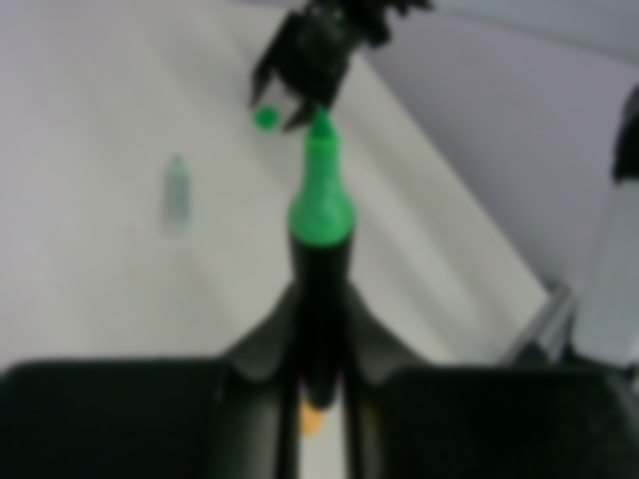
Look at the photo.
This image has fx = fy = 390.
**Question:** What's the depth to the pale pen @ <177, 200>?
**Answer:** About 15.8 in

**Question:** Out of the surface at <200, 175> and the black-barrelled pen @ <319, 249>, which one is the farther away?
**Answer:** The surface at <200, 175>

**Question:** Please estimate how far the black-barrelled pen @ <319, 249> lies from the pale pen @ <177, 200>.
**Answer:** About 13.7 in

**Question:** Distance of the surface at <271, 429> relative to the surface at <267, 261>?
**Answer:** About 14.6 in

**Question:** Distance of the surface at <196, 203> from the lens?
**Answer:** About 16.4 in

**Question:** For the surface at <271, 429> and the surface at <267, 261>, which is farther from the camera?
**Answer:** The surface at <267, 261>

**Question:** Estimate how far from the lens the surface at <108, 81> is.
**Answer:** About 17.3 in

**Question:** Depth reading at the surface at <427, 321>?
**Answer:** About 19.5 in

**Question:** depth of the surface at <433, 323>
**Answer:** About 19.7 in

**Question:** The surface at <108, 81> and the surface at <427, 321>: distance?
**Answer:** About 18.7 in

